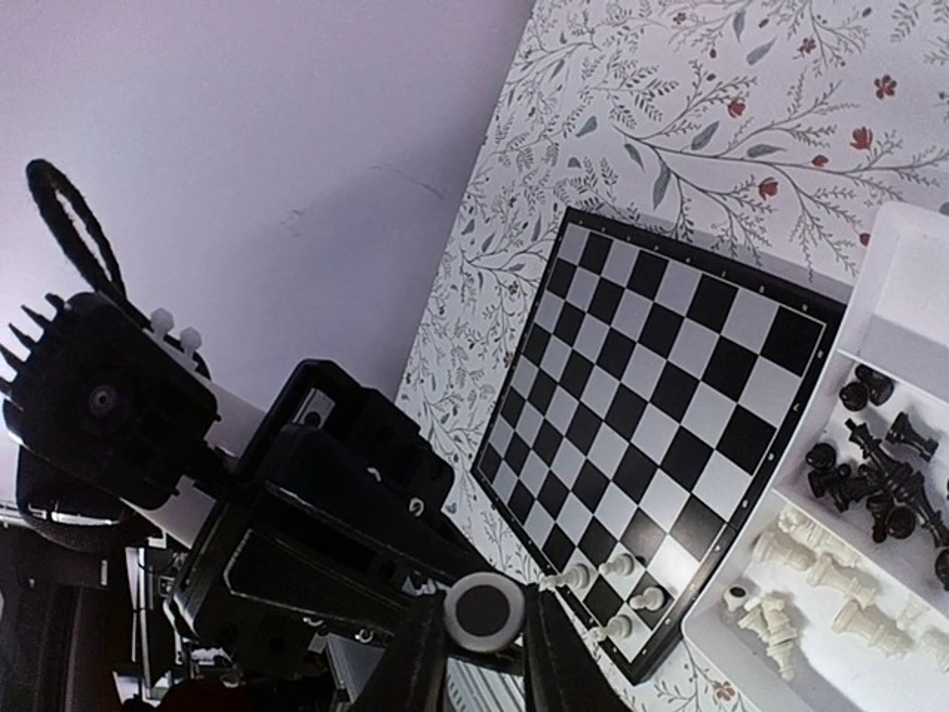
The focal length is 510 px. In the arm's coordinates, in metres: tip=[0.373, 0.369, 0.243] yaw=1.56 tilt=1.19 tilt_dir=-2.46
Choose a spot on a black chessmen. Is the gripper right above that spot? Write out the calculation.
Black chessmen: at (878, 384)
Spot straight below the gripper: (837, 528)
Gap right in the image ≈ 0.031 m
Gap up in the image ≈ 0.067 m
Image right, in the arm's axes = (cos(yaw), sin(yaw)) = (cos(1.56), sin(1.56)) = (0.011, 1.000)
Image up, in the arm's axes = (-sin(yaw), cos(yaw)) = (-1.000, 0.011)
Move = gap right × image right + gap up × image up = 0.031 × (0.011, 1.000) + 0.067 × (-1.000, 0.011) = (-0.067, 0.032) m
New position = tip + move = (0.373, 0.369) + (-0.067, 0.032) = (0.306, 0.401) m
Distance to move = √((-0.067)² + 0.032²) = 0.074 m
Lined up (within 0.02 m)? 0.074 ≥ 0.02, so no
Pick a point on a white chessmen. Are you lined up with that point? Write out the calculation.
White chessmen: at (825, 574)
Spot straight below the gripper: (837, 528)
Gap right in the image ≈ -0.013 m
Gap up in the image ≈ -0.024 m
Image right, in the arm's axes = (cos(yaw), sin(yaw)) = (cos(1.56), sin(1.56)) = (0.011, 1.000)
Image up, in the arm's axes = (-sin(yaw), cos(yaw)) = (-1.000, 0.011)
Move = gap right × image right + gap up × image up = -0.013 × (0.011, 1.000) + (-0.024) × (-1.000, 0.011) = (0.024, -0.013) m
New position = tip + move = (0.373, 0.369) + (0.024, -0.013) = (0.397, 0.356) m
Distance to move = √(0.024² + (-0.013)²) = 0.027 m
Lined up (within 0.02 m)? 0.027 ≥ 0.02, so no
